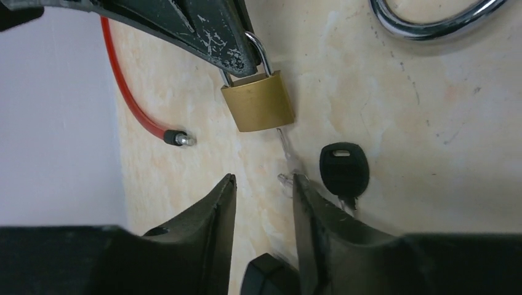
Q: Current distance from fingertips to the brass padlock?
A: 4.9 centimetres
